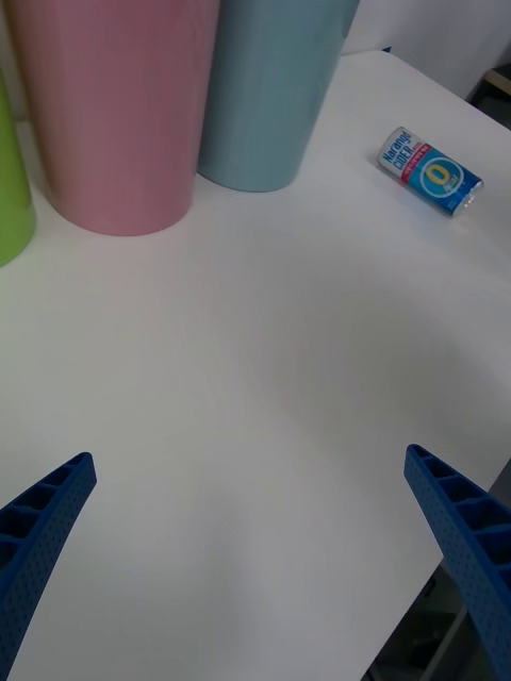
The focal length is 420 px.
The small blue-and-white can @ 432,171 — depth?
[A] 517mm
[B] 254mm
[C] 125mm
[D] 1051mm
A
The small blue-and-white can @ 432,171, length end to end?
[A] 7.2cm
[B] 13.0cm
B
